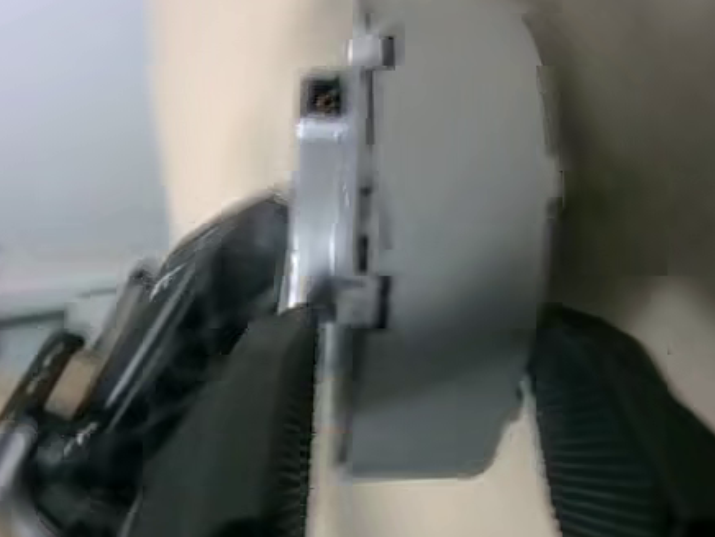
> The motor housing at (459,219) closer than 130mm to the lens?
yep
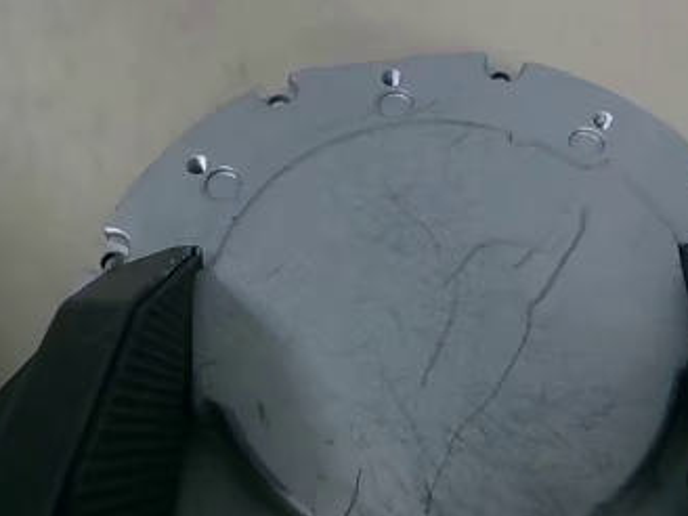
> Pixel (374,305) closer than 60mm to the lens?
nope
